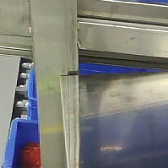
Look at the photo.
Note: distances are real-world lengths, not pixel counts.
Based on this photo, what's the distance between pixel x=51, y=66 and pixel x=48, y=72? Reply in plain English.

The distance from pixel x=51, y=66 to pixel x=48, y=72 is 1.1 cm.

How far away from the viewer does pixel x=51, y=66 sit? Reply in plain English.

Measured from the camera, pixel x=51, y=66 is 50.2 cm away.

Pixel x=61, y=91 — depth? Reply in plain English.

In this image, the depth of pixel x=61, y=91 is roughly 51.9 cm.

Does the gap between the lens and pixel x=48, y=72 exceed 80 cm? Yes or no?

No.

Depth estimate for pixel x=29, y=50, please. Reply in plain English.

Pixel x=29, y=50 is at a depth of 62.2 cm.

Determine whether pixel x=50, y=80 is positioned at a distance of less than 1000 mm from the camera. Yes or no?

Yes.

